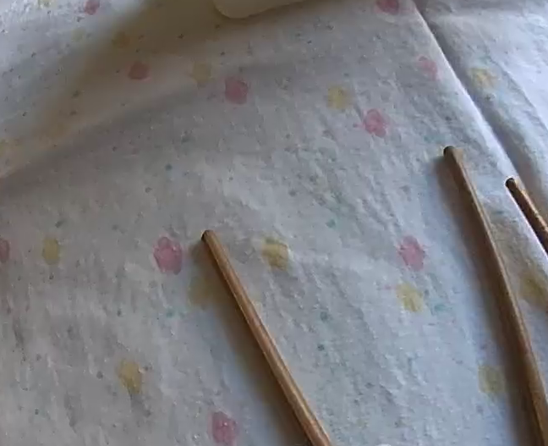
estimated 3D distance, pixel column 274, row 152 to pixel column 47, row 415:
10cm
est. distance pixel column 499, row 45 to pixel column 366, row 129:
6cm
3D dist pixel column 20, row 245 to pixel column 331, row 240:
10cm
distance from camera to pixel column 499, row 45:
16cm
